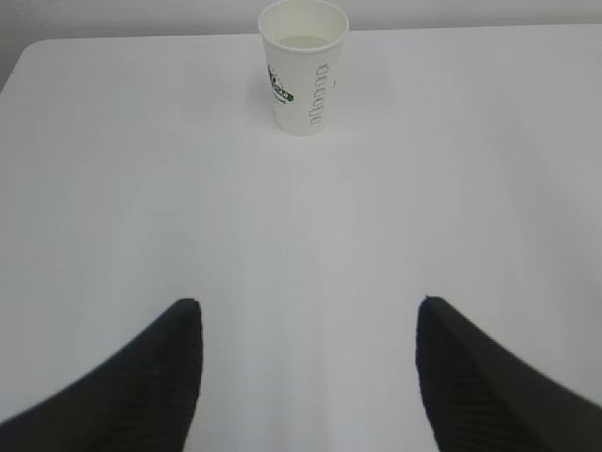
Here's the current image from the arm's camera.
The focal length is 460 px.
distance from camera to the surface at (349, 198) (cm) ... 45
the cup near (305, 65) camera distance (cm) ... 42
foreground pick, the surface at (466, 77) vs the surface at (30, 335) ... surface at (30, 335)
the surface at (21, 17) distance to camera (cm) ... 61
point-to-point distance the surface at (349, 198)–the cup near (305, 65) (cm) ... 13
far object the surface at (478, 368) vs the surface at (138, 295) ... surface at (138, 295)
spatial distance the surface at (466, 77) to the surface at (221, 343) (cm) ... 43
